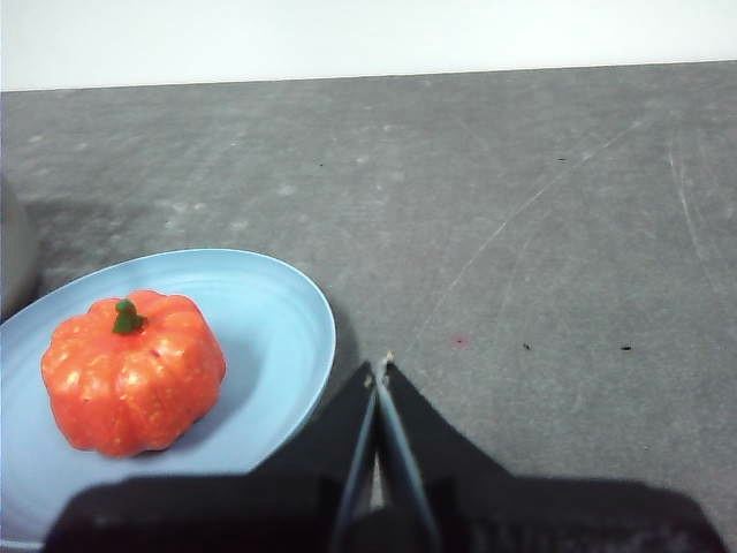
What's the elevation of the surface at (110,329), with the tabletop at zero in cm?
about 5.8cm

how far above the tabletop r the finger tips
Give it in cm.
about 11.2cm

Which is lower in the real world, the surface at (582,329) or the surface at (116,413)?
the surface at (582,329)

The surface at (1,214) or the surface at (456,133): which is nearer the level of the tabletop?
the surface at (456,133)

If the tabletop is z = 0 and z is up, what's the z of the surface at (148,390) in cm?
about 4.8cm

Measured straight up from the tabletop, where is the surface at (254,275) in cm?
about 1.6cm

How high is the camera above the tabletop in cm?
about 21.3cm

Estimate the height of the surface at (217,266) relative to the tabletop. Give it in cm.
about 1.8cm

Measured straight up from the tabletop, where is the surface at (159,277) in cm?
about 1.5cm

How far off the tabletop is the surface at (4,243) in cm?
about 6.1cm

